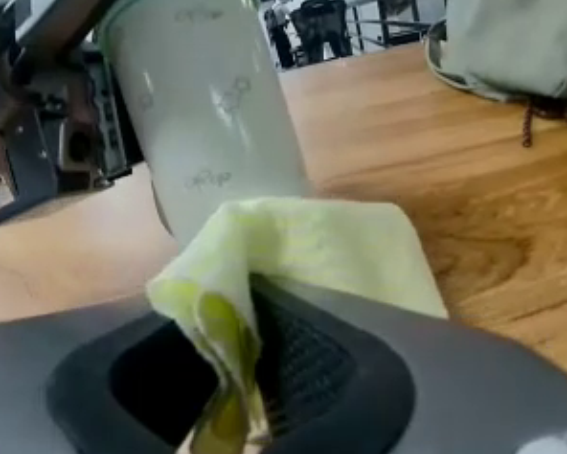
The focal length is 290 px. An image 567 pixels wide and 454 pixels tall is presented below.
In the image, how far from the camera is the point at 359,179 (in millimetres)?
266

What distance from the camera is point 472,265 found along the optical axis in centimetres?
16.6

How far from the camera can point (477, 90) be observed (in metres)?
0.332

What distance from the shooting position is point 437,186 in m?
0.229

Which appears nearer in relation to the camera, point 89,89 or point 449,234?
point 89,89

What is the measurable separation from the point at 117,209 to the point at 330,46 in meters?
2.571

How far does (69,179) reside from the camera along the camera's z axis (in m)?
0.123

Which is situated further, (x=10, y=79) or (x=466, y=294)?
(x=466, y=294)

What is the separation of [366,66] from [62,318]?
0.740 meters

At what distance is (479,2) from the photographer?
0.271 metres

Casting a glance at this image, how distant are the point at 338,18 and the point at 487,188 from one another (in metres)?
2.567

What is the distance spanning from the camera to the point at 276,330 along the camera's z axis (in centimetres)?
9.9

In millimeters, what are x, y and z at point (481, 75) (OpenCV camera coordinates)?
(268, -176, 312)

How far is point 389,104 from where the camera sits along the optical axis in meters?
0.393

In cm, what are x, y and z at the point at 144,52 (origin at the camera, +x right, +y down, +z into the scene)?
(-5.5, -6.7, 9.1)

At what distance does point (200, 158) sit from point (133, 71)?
4.7cm

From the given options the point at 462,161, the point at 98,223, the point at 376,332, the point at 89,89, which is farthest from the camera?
the point at 98,223

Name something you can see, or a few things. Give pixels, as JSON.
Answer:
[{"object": "cloth", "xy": [297, 259]}]
